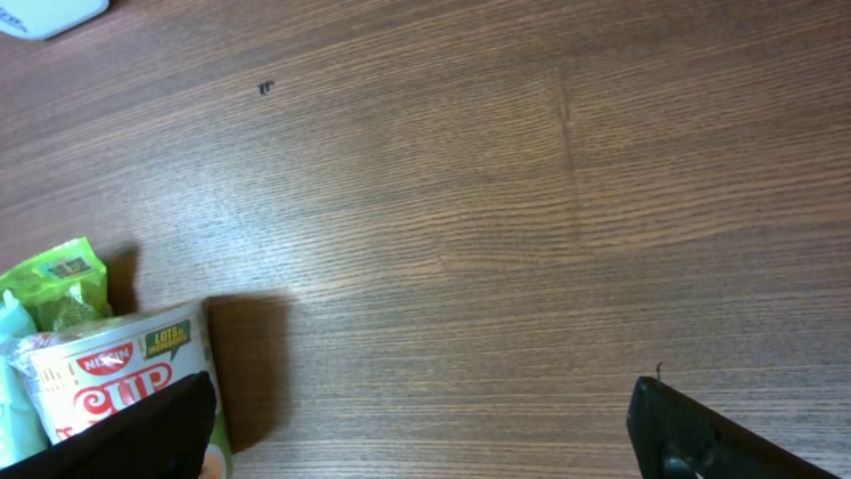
the green snack bag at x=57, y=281 separation from fingertips (centimetres): 31
